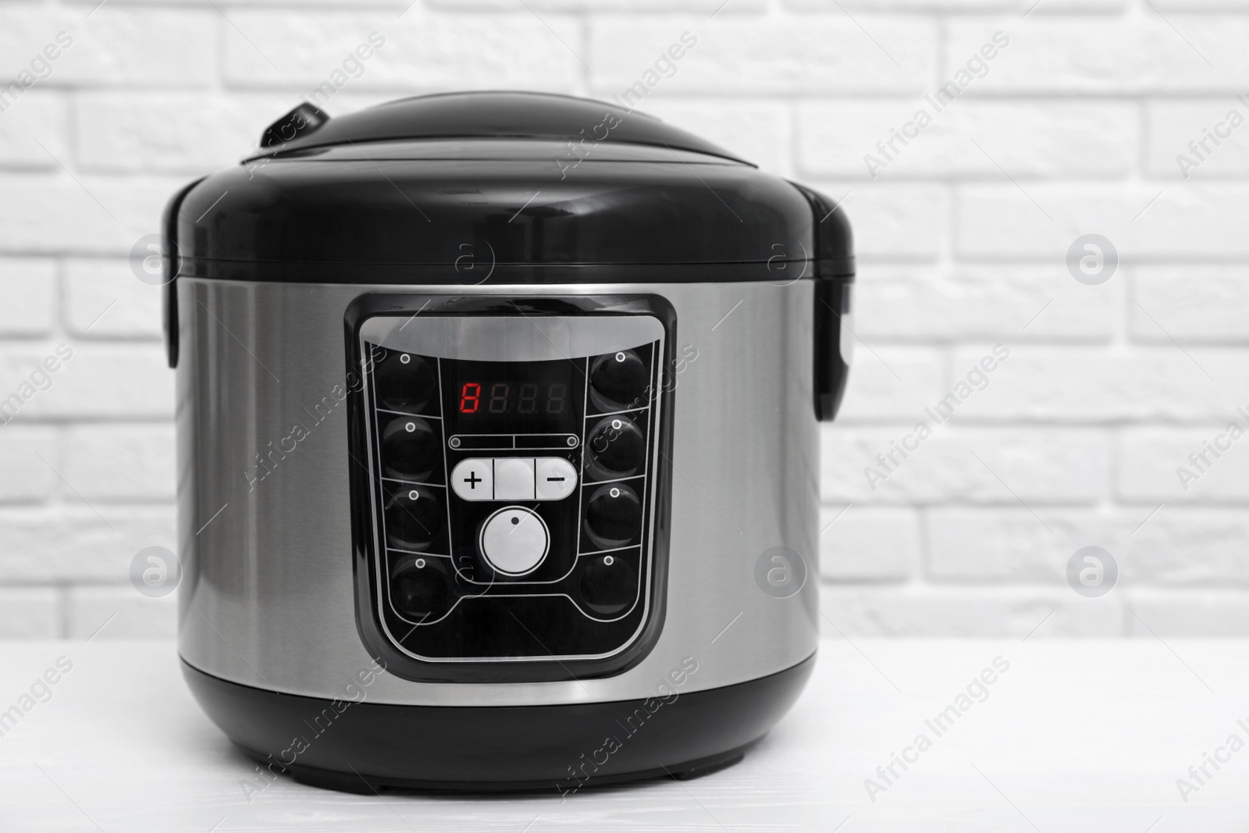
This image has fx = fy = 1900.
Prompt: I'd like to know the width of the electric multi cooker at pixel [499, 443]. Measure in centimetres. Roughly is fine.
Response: Something like 28 cm.

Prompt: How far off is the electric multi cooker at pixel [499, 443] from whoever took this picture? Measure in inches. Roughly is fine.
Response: The electric multi cooker at pixel [499, 443] sits about 29 in away.

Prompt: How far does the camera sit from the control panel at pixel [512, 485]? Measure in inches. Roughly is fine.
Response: It's about 29 in away.

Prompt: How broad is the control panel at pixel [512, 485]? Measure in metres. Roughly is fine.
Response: 0.14 m or so.

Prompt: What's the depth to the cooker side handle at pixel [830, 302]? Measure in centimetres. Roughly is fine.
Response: The cooker side handle at pixel [830, 302] sits about 83 cm away.

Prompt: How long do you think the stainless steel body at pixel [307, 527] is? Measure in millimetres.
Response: I make the stainless steel body at pixel [307, 527] about 260 mm.

